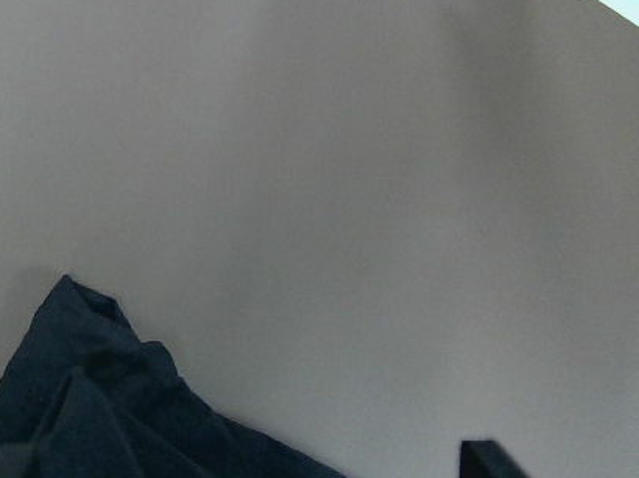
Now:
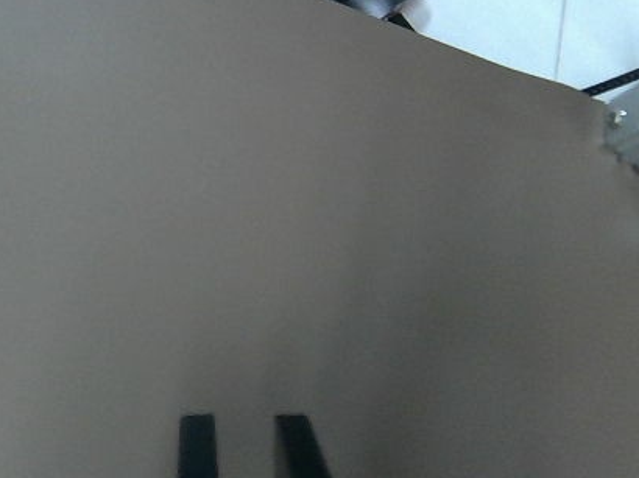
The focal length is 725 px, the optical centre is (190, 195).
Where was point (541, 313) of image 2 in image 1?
[355, 36]
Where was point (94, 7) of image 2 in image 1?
out of view
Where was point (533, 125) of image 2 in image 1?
out of view
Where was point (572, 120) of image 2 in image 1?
out of view
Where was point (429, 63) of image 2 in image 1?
out of view
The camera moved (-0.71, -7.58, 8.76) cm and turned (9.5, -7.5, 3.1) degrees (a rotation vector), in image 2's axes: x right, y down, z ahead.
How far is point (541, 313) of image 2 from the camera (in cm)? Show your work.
Same point in image 1: (355, 36)
Lens distortion: small
Corrected for the turn = (355, 36) rotated by (-9.5, 7.5, -3.1) degrees = (448, 144)
Parallax in y = 144 - 313 = -169 px
Pixels from centre = 144 - 195 = -51 px
Depth = (focal length × move down - pixels from centre × move ahead) / parallax = (725 × (-7.58) - (-51) × 8.76) / (-169) = (-5495.5 - (-446.76)) / (-169) = -5048.74 / (-169) = 29.9 cm
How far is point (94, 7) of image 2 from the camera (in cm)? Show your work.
Same point in image 1: out of view, so can't triangulate
Estimated depth ≈ 30.6 cm
